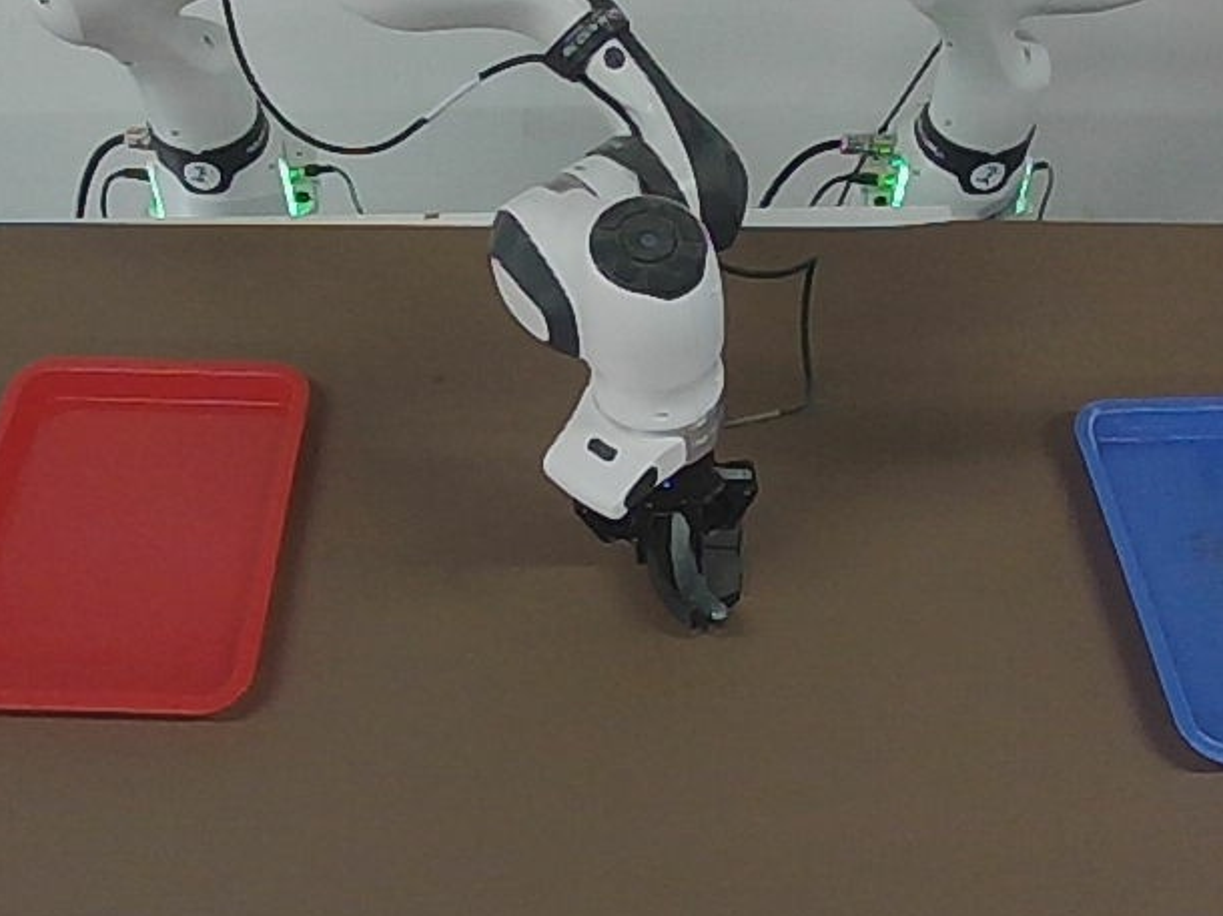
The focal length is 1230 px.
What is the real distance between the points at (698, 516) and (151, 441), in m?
0.493
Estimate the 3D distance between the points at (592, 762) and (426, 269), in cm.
53.3
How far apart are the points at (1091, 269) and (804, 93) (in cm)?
79.6
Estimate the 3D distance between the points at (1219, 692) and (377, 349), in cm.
76.8
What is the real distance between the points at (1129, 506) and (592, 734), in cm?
49.5
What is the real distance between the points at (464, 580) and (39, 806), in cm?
35.1
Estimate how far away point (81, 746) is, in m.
0.912
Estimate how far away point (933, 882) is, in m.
0.867
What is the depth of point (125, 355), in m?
1.135
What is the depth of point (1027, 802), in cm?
90.1
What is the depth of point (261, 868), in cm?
86.6
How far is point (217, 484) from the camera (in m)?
1.051
